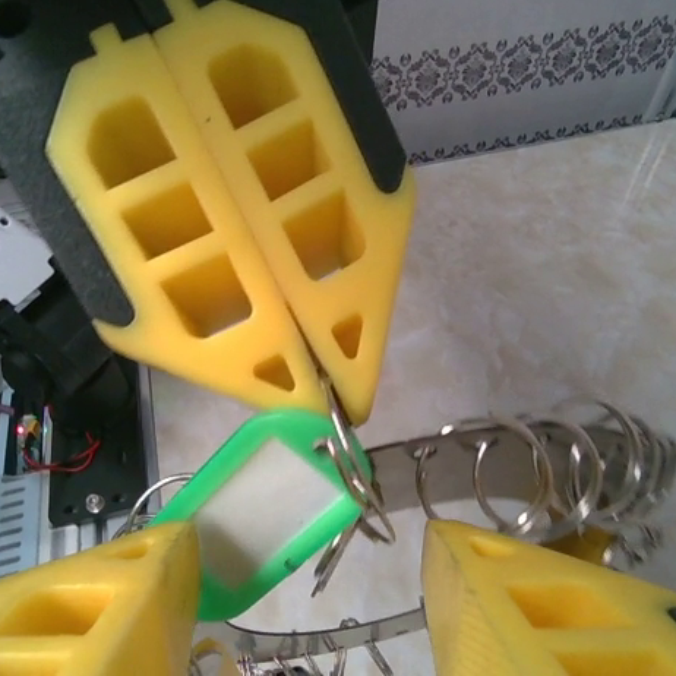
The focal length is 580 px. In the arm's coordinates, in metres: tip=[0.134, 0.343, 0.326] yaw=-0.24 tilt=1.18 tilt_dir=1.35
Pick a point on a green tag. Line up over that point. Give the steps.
Green tag: at (268, 501)
Spot straight below the gripper: (312, 548)
Offset right in the picture: about -0.007 m
Offset up in the picture: about 0.006 m
Picture right, in the arm's axes = (cos(yaw), sin(yaw)) = (cos(-0.24), sin(-0.24)) = (0.971, -0.238)
Picture up, in the arm's axes = (-sin(yaw), cos(yaw)) = (0.238, 0.971)
Move = offset right * picture right + offset up * picture up = -0.007 * (0.971, -0.238) + 0.006 * (0.238, 0.971) = (-0.005, 0.007) m
New position = tip + move = (0.134, 0.343) + (-0.005, 0.007) = (0.129, 0.350) m
Length of the move = sqrt((-0.005)^2 + 0.007^2) = 0.009 m
Lined up already (within 0.02 m)? 0.009 < 0.02, so yes
